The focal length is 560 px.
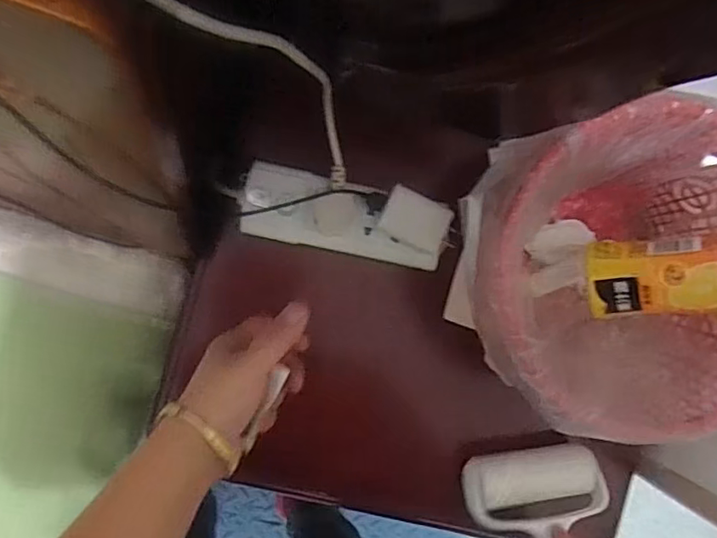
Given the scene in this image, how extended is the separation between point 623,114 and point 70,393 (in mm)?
469

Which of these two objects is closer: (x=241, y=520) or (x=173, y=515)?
(x=173, y=515)

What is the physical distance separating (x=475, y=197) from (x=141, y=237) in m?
0.283

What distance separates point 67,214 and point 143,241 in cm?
6.3

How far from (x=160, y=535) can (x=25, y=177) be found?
0.283 metres

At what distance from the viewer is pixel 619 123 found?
0.385 metres

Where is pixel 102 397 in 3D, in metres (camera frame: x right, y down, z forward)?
(-0.219, 0.110, 0.476)

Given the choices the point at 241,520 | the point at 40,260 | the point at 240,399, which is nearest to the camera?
the point at 240,399

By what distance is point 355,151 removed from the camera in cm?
54.8

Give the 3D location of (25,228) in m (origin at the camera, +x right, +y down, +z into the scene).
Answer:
(-0.263, -0.032, 0.438)

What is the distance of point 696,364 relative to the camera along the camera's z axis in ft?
1.441

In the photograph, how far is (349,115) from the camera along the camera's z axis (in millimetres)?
529

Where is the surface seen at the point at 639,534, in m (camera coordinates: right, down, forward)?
(0.544, 0.514, 1.105)

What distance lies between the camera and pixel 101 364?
0.471 meters

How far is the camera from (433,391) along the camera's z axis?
0.760m

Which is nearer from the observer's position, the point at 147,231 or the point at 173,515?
the point at 173,515

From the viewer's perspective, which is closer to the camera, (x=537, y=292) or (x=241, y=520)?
(x=537, y=292)

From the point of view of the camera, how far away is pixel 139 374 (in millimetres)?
498

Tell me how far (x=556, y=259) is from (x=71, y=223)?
40.9 centimetres

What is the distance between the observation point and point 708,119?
15.19 inches

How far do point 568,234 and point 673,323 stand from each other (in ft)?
0.370

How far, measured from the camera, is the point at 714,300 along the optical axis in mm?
400

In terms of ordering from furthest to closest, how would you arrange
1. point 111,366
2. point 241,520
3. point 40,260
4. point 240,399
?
1. point 241,520
2. point 111,366
3. point 40,260
4. point 240,399
